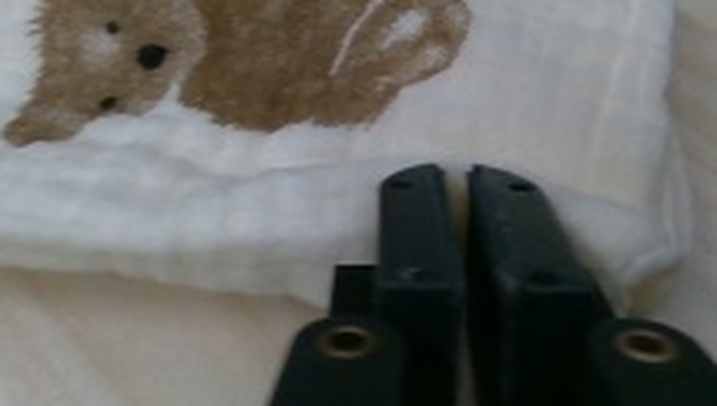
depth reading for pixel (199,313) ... 4.1 inches
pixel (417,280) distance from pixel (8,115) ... 3.0 inches
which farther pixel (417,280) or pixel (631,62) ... Pixel (631,62)
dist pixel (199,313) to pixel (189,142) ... 1.0 inches
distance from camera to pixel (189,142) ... 4.4 inches
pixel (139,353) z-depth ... 4.6 inches
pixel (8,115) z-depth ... 4.6 inches
